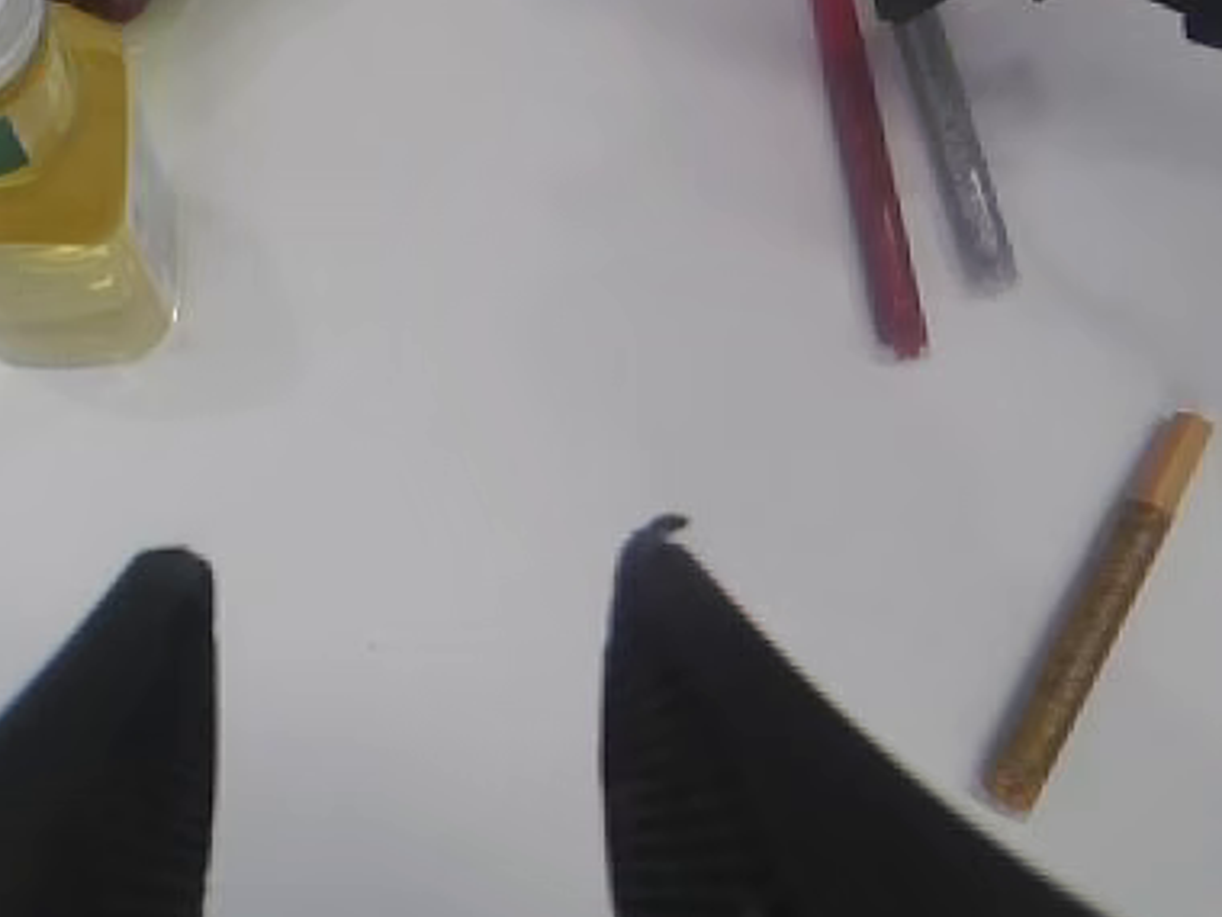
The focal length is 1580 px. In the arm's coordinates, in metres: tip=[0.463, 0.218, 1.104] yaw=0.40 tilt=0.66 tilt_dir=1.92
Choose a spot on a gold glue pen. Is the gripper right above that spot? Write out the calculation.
Gold glue pen: at (1094, 603)
Going straight down, the gripper lands at: (338, 700)
Gap right in the image ≈ 0.213 m
Gap up in the image ≈ 0.029 m
Image right, in the arm's axes = (cos(yaw), sin(yaw)) = (cos(0.40), sin(0.40)) = (0.921, 0.389)
Image up, in the arm's axes = (-sin(yaw), cos(yaw)) = (-0.389, 0.921)
Move = gap right × image right + gap up × image up = 0.213 × (0.921, 0.389) + 0.029 × (-0.389, 0.921) = (0.185, 0.110) m
New position = tip + move = (0.463, 0.218) + (0.185, 0.110) = (0.648, 0.328) m
Length of the move = √(0.185² + 0.110²) = 0.215 m
Lined up (within 0.02 m)? 0.215 ≥ 0.02, so no
